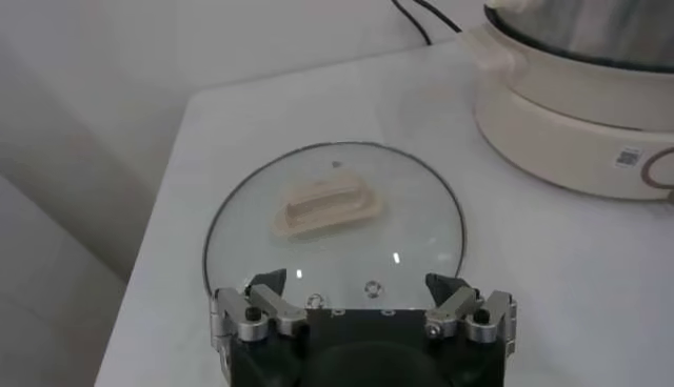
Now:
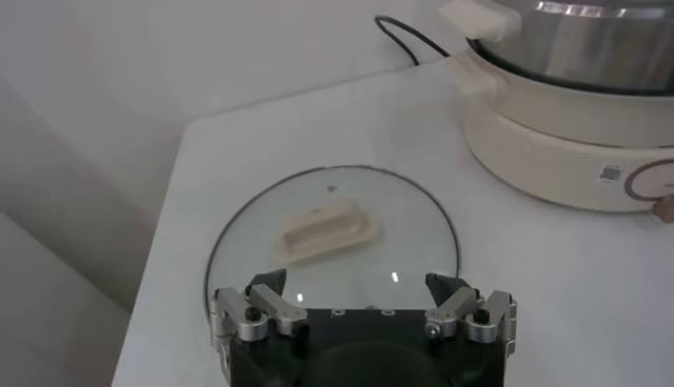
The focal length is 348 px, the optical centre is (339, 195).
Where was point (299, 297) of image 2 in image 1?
[298, 273]
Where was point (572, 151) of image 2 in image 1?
[589, 133]
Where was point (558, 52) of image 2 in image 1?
[584, 24]
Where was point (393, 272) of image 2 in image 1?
[395, 253]
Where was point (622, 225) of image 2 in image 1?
[635, 213]
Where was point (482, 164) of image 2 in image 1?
[493, 146]
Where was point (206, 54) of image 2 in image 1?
[213, 22]
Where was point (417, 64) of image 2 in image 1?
[430, 44]
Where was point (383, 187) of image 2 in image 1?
[390, 165]
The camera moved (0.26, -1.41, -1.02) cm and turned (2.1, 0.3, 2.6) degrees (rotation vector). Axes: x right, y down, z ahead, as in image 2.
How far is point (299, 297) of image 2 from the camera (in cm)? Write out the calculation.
In image 1: (298, 273)
Lens distortion: small
Without the rotation = (298, 273) rotated by (-2.1, -0.3, -2.6) degrees = (300, 288)
Shift in y = 288 − 297 = -9 px, too small to triangulate
Depth ≈ 35.1 cm
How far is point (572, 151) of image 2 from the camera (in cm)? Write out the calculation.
In image 1: (589, 133)
Lens distortion: small
Without the rotation = (589, 133) rotated by (-2.1, -0.3, -2.6) degrees = (582, 135)
Shift in y = 135 − 151 = -16 px
Pixels from centre = 135 − 195 = -60 px
Depth = (focal length × move down − pixels from centre × move ahead) ÷ shift = (348 × (-1.41) − (-60) × (-1.02)) ÷ (-16) = (-490.68 − 61.2) ÷ (-16) = -551.88 ÷ (-16) = 34.5 cm
